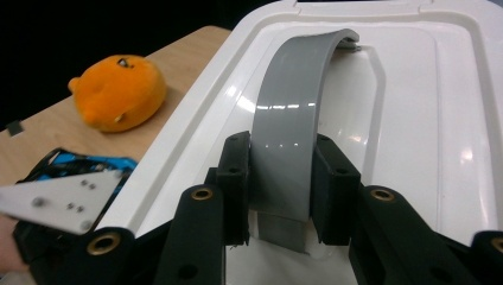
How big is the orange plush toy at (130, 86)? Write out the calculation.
Physical span: about 13.8 cm
Opposite edges: (80, 112), (159, 72)
Span in pixels = sqrt((159 - 80)^2 + (112 - 72)^2) = 89 px
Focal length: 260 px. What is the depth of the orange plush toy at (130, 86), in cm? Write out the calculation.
Distance = focal length * physical span / span in pixels = 260 * 13.8 / 89 = 40.3 cm
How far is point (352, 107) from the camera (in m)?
0.15
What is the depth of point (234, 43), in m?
0.21
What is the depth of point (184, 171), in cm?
14.1
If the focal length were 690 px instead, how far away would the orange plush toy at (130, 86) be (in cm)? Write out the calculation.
Distance = focal length * physical span / span in pixels = 690 * 13.8 / 89 = 107.0 cm
